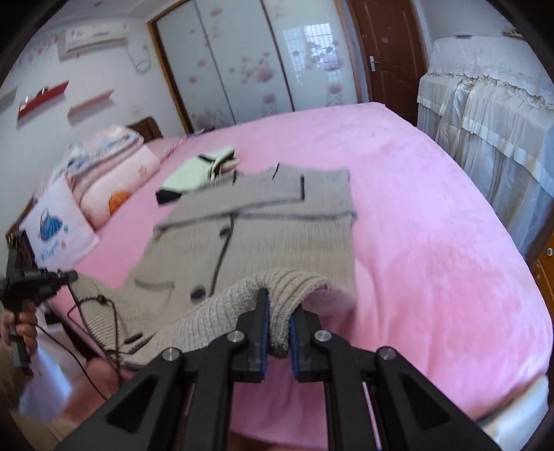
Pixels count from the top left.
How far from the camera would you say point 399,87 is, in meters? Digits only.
1.866

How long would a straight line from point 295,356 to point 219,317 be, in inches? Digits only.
3.0

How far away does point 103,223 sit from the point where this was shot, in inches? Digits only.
31.4

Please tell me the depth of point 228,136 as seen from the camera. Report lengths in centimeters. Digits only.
127.7

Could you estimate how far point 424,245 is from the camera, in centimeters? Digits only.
29.8

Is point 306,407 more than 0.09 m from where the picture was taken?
Yes.

